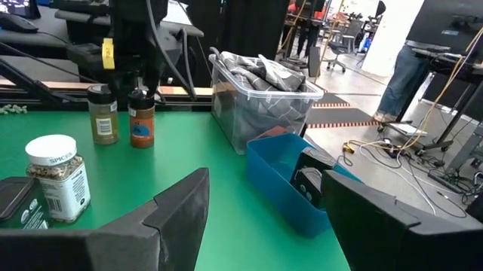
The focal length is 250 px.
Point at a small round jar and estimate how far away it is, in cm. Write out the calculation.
Location: (101, 97)
Edge pixels: (90, 116), (116, 113)
Span in pixels = √((116 - 90)² + (116 - 113)²) = 26 px
Physical span ≈ 4.4 cm
Depth = focal length × physical span / span in pixels = 250 × 4.4 / 26 = 42.3 cm
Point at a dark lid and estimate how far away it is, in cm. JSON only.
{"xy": [16, 185], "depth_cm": 24.7}
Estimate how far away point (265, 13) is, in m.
1.96
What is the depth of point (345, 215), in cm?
8.7
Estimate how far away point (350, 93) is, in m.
3.88
